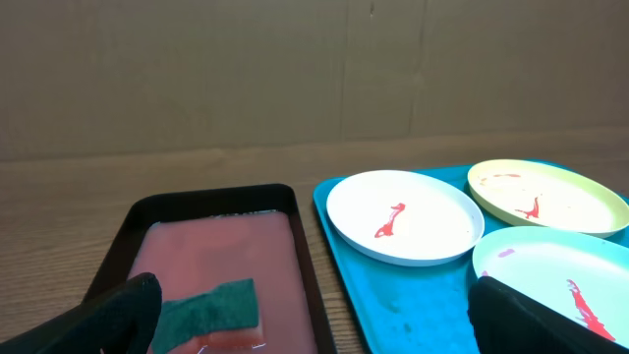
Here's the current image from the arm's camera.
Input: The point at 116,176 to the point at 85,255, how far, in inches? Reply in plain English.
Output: I'd say 7.6 inches.
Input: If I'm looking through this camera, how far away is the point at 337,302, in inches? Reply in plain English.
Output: It's about 11.7 inches away.
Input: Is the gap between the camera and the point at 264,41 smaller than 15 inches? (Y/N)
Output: N
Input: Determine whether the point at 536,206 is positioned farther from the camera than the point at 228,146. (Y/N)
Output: N
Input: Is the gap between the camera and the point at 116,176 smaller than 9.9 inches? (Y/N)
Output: N
